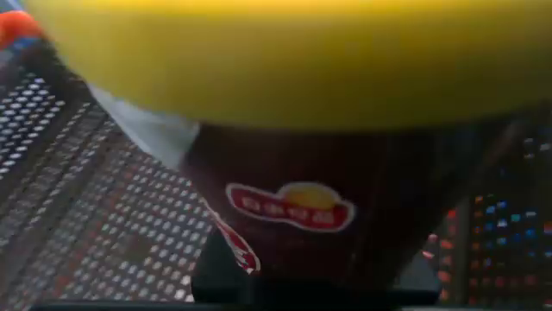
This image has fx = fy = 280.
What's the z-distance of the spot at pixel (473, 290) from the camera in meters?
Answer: 0.166
